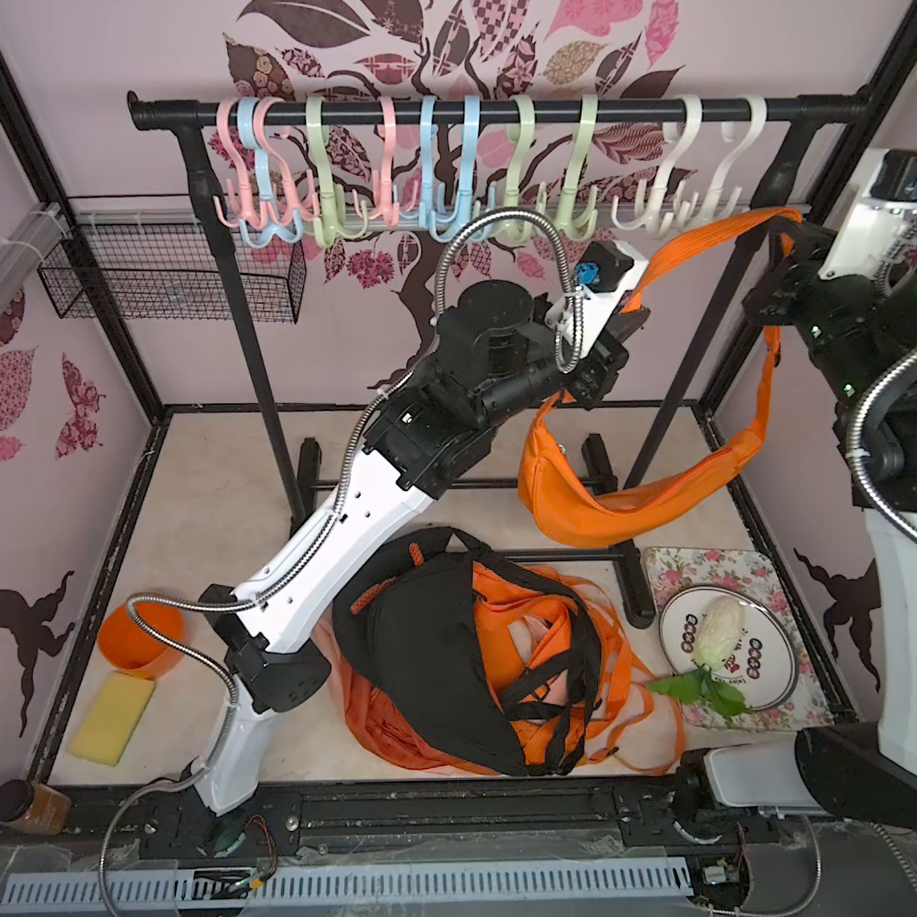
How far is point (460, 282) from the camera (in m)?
1.068
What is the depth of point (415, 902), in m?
0.700
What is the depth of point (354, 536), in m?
0.463
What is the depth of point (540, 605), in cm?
91.4
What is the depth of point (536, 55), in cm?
78.6
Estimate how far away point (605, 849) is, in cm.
72.9
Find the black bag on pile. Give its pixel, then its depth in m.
(486, 656), 0.865 m
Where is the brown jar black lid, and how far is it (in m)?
(18, 805), 0.673 m
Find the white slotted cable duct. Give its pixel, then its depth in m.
(634, 879), 0.717 m
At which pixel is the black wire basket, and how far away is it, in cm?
(149, 276), 123.5 cm
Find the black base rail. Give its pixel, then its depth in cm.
(603, 816), 75.9 cm
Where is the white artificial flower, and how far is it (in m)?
(718, 633), 0.866 m
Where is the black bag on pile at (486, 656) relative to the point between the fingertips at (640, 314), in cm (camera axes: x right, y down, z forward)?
-11.1, 43.1, 30.1
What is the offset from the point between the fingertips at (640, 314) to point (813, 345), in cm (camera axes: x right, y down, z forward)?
9.4, 5.1, -10.7
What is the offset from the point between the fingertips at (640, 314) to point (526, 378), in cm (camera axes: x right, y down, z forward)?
-12.4, 7.2, -7.0
